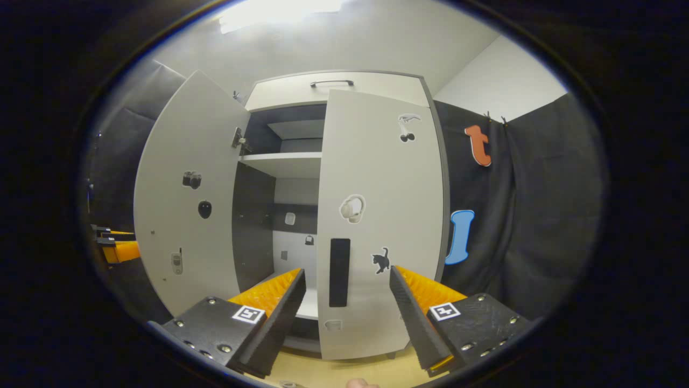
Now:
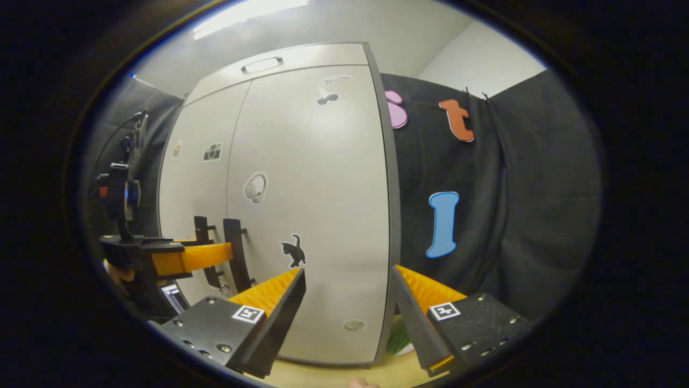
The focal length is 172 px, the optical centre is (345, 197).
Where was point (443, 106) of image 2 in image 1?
[468, 133]
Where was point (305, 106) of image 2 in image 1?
[388, 140]
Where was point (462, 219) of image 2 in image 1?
[475, 233]
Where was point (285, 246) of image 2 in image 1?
[375, 257]
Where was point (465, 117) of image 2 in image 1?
[485, 143]
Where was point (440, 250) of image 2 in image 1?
[455, 258]
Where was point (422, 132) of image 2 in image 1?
[449, 157]
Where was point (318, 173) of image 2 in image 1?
[402, 200]
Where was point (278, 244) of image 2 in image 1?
[369, 256]
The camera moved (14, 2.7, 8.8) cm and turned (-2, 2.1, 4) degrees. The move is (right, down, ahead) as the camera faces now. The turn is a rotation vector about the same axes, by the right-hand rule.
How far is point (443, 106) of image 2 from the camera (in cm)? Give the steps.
Match in image 1: (468, 133)
Lens distortion: too large to triangulate
Estimated depth ≈ 63.7 cm
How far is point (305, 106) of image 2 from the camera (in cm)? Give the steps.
Match in image 1: (388, 140)
Lens distortion: too large to triangulate
Estimated depth ≈ 25.5 cm
